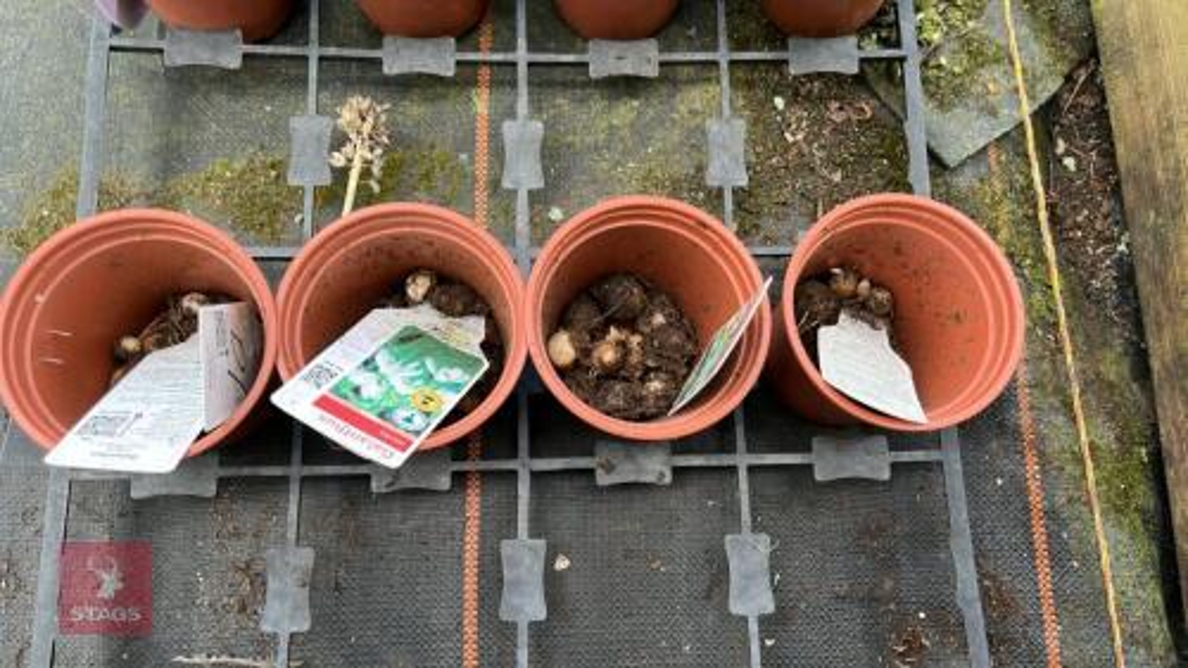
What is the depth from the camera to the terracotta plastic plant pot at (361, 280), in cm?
43.9
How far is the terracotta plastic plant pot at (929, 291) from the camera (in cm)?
45.4
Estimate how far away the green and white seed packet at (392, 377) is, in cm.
41.6
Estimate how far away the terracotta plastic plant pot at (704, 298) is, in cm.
44.3
